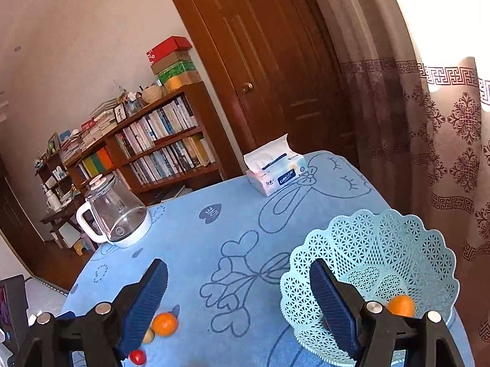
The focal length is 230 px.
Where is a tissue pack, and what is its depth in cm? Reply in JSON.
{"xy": [285, 165], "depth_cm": 51.3}
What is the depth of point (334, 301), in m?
0.082
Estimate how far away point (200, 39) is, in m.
1.150
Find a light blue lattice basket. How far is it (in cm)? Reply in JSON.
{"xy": [387, 255], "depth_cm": 26.1}
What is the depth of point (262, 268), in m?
0.353
